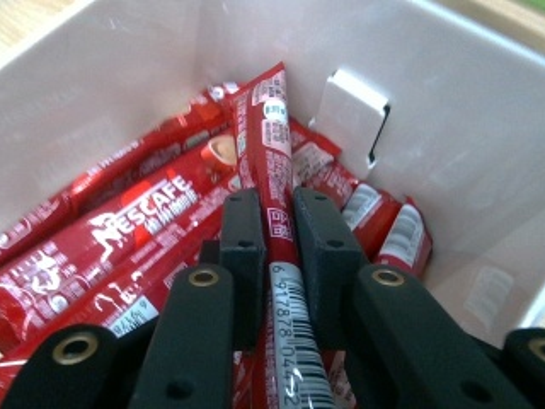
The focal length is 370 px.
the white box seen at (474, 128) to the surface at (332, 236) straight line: 6.4 cm
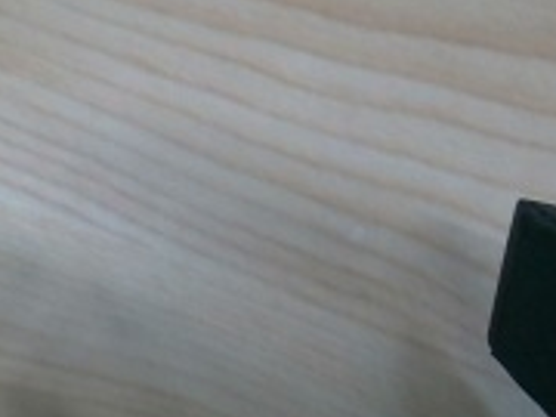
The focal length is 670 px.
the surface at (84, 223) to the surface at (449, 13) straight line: 9.2 cm
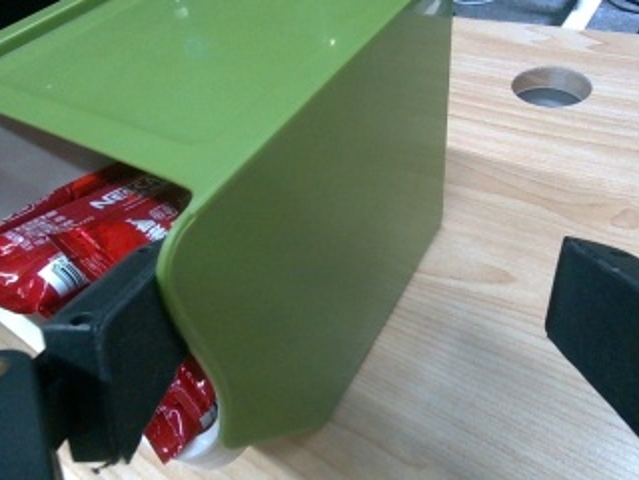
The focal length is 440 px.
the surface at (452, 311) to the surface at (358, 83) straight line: 12.4 cm
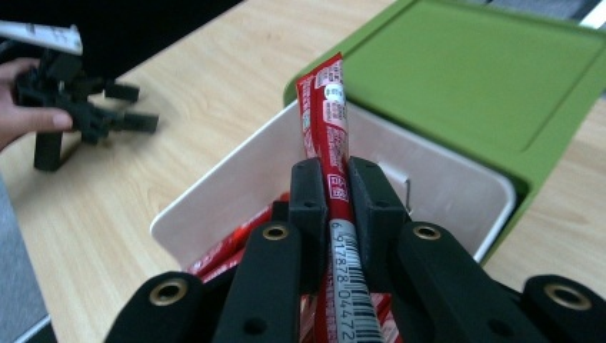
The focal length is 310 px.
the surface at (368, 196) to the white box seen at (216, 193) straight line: 12.7 cm
